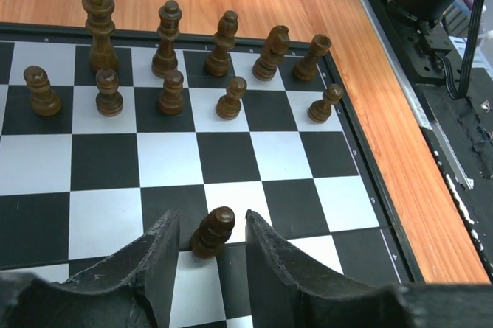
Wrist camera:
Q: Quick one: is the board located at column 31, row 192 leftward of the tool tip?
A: yes
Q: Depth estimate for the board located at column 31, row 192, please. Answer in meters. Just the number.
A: 0.160
